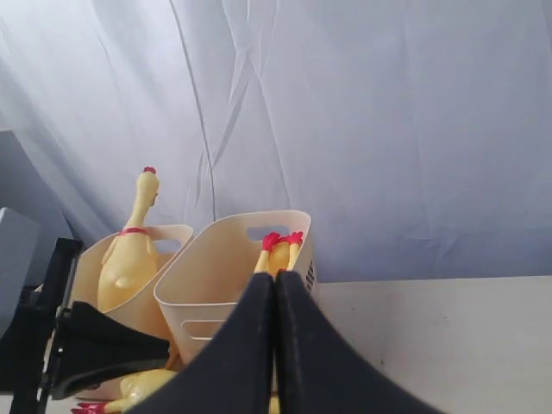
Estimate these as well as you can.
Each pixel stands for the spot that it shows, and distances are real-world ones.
From the spot at 439,182, how far is the spot at 520,291?
208 millimeters.
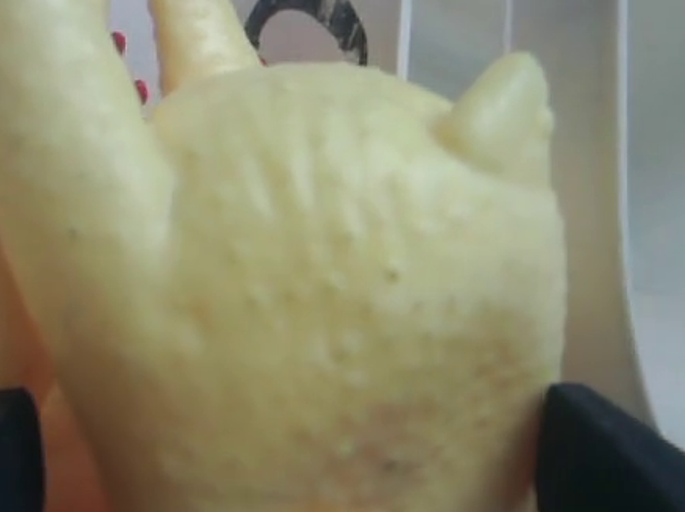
From the spot at 251,473, how far is the spot at 279,0?
163 millimeters.
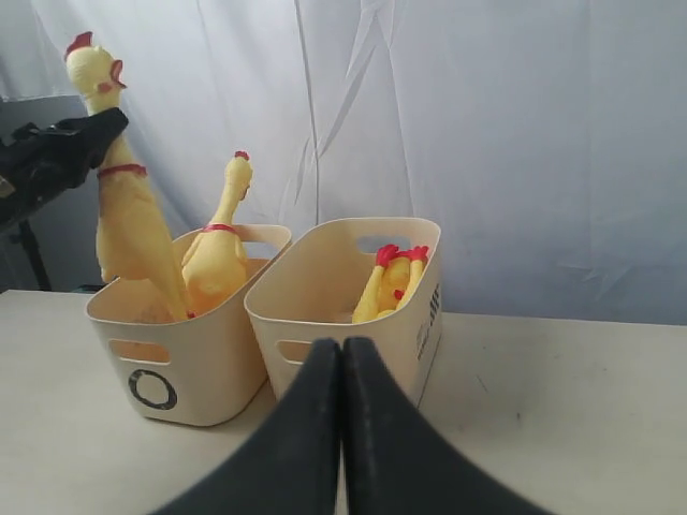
From the spot at 493,132, how far is the spot at 527,377?
317 millimeters.
